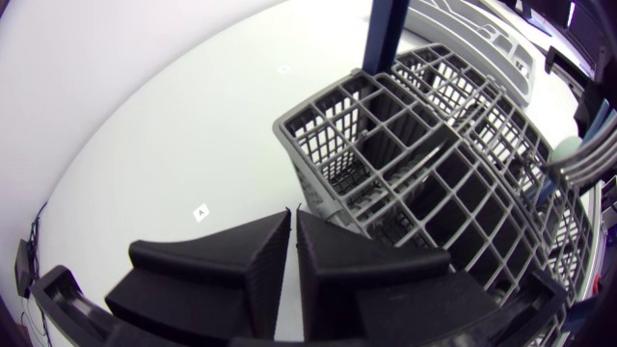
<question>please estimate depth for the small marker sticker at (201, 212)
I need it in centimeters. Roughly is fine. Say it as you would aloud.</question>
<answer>twenty-two centimetres</answer>
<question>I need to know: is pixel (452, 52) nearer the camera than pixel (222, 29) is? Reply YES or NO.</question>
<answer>YES</answer>
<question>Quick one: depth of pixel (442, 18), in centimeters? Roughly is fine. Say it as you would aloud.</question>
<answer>thirty-one centimetres</answer>
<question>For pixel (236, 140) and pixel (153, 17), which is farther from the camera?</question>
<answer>pixel (153, 17)</answer>
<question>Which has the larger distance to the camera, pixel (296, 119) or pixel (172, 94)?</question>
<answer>pixel (172, 94)</answer>
